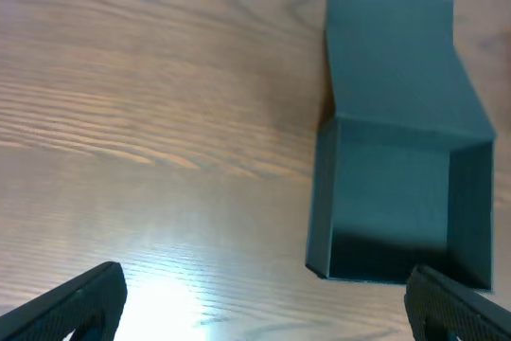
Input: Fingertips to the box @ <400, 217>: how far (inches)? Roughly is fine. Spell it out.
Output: Fifteen inches.
